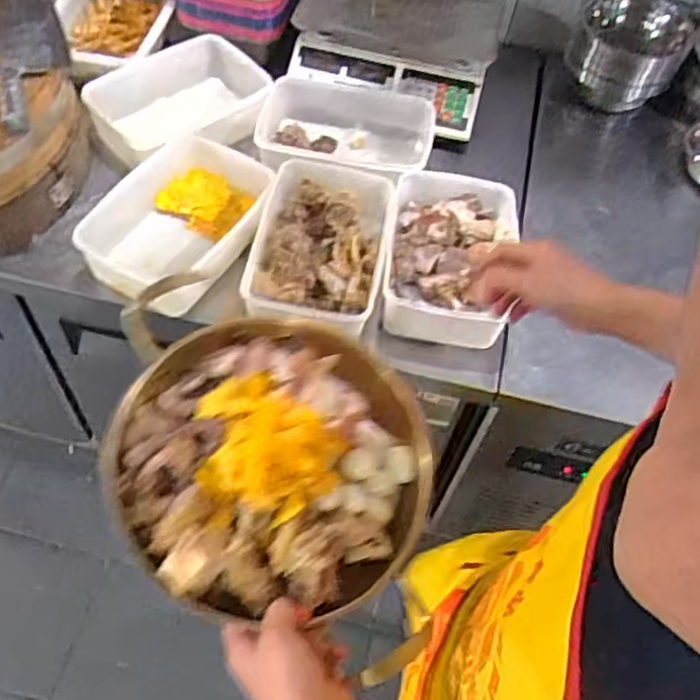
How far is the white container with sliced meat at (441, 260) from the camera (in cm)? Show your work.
Opposite edges: (465, 175), (440, 345)
Actual size ≈ 23.8 cm
Size in the image = √((465 - 440)² + (345 - 175)²) = 172 px
Focal length ≈ 690 px
Distance = focal length × actual size / size in the image = 690 × 23.8 / 172 = 95.5 cm
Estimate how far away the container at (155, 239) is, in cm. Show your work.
Opposite edges: (238, 151), (111, 290)
Actual size ≈ 26.2 cm
Size in the image = √((238 - 111)² + (290 - 151)²) = 188 px
Distance = focal length × actual size / size in the image = 690 × 26.2 / 188 = 96.2 cm
